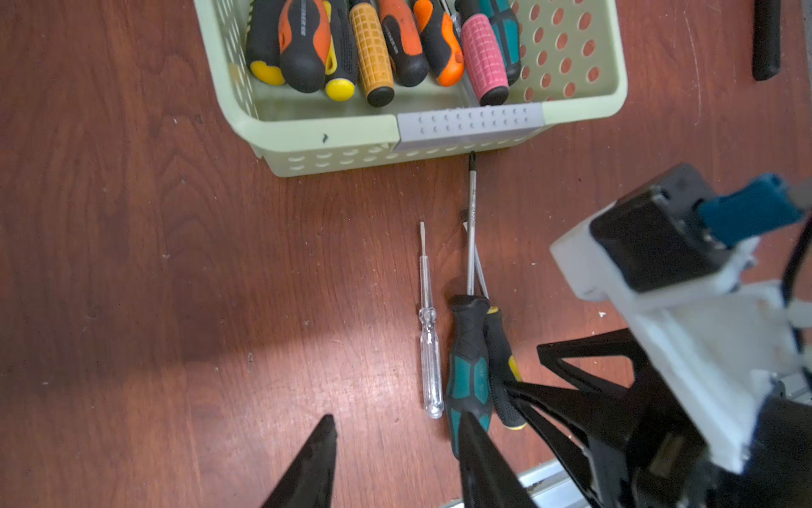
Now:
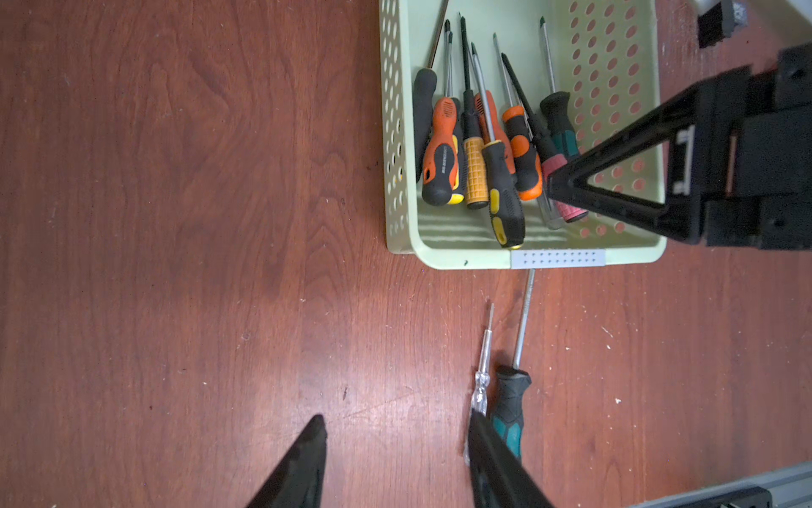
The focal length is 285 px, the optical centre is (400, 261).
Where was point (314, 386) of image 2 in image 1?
[205, 361]
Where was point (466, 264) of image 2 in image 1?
[325, 140]
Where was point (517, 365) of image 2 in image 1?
[471, 291]
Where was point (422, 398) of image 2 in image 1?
[355, 351]
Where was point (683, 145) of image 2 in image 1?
moved
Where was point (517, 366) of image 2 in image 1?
[472, 292]
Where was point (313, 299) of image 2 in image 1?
[181, 253]
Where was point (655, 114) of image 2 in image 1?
moved
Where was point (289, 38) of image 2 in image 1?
out of view
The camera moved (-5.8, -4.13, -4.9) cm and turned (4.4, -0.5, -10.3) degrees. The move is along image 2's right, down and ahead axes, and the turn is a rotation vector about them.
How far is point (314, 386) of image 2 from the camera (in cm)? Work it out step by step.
In image 1: (205, 361)
Lens distortion: small, but non-square pixels can throw off triangulation
Depth by eye ~ 21.4 cm
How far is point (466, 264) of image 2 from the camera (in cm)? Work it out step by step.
In image 1: (325, 140)
Lens distortion: small
Corrected for the turn = (325, 140) rotated by (-4.4, 0.5, 10.3) degrees = (350, 154)
Shift in x = 350 - 466 = -116 px
Pixels from centre = 350 - 400 = -50 px
Depth = (focal length * move right - pixels from centre * move ahead) / shift = (285 * (-5.8) - (-50) * (-4.9)) / (-116) = (-1653 - 245) / (-116) = -1898 / (-116) = 16.4 cm
